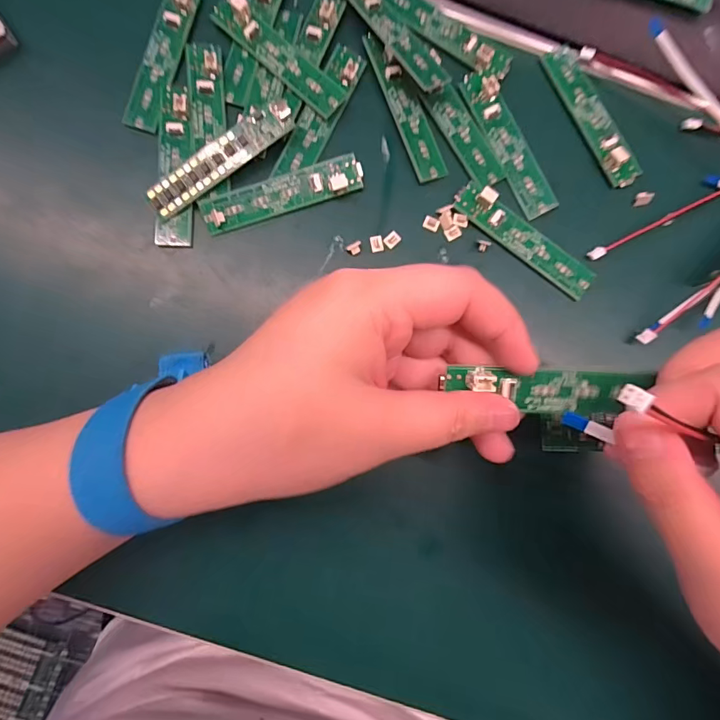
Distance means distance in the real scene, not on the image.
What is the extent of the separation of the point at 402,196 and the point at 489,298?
117 mm

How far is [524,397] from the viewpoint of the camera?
0.163 metres

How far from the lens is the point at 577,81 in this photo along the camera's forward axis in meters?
0.240

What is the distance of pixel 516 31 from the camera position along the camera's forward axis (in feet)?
0.791

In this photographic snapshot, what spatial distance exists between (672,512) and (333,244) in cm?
17.9

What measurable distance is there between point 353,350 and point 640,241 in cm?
19.8

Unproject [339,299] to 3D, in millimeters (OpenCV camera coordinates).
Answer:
(-6, -18, 134)

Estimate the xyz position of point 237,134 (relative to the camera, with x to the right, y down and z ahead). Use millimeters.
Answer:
(-61, -112, 218)

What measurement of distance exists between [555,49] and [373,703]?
14.96 inches

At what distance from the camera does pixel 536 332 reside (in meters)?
0.231

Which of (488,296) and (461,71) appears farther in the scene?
(461,71)

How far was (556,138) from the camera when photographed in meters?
0.240

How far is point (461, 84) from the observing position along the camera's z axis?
236 mm

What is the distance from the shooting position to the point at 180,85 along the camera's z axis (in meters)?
0.228

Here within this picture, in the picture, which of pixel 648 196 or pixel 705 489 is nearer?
pixel 705 489

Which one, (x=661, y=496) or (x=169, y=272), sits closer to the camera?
(x=661, y=496)

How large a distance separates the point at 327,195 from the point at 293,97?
0.056 metres

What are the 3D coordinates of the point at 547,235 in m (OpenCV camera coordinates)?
(0.101, -0.067, 0.237)

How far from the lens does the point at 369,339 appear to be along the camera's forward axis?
13.2 centimetres

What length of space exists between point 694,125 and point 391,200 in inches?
6.69

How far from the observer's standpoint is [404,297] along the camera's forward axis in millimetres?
133
